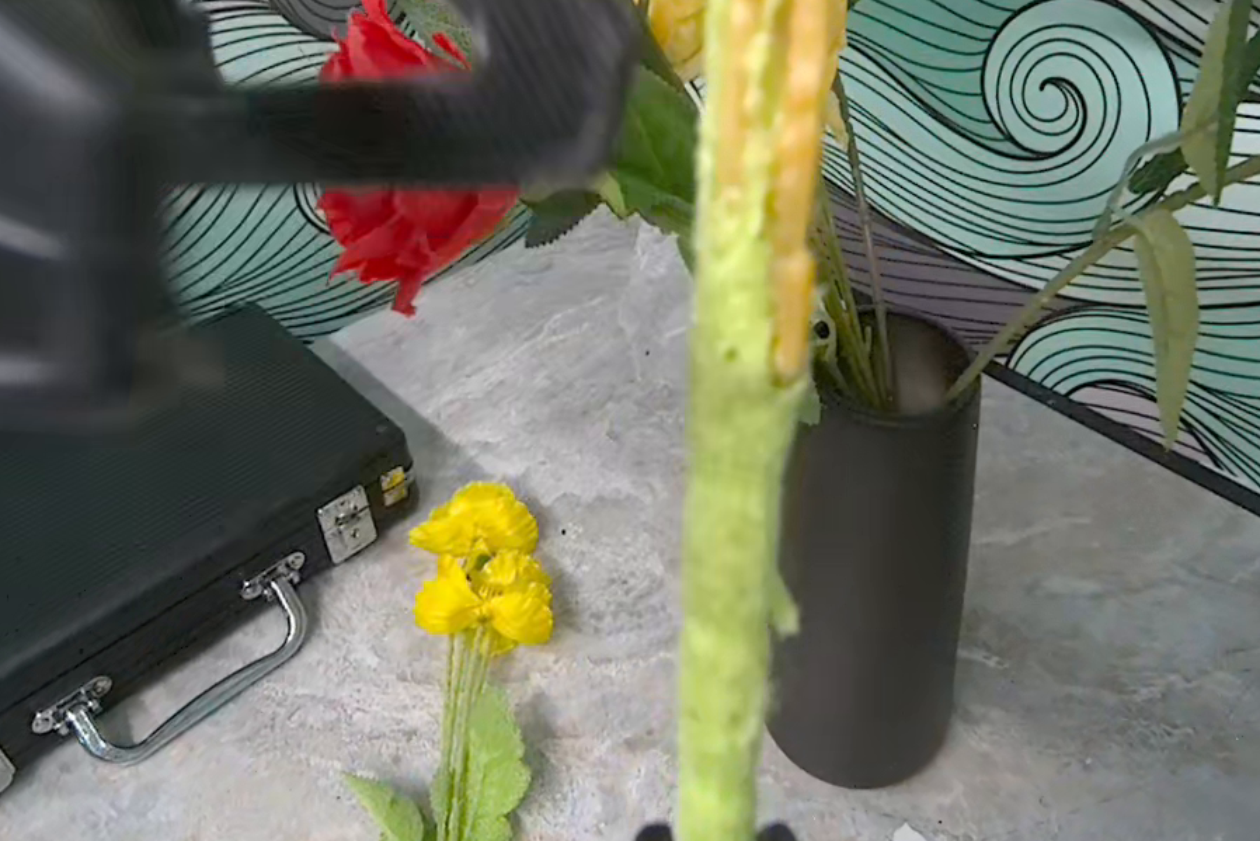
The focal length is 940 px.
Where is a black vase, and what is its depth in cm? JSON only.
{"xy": [874, 546], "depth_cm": 38.1}
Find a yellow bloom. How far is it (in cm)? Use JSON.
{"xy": [481, 522], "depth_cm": 56.7}
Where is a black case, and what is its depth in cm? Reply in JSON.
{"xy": [32, 565], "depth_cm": 48.6}
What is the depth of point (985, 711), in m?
0.50
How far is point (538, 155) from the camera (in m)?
0.10
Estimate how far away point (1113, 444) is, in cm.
65.2
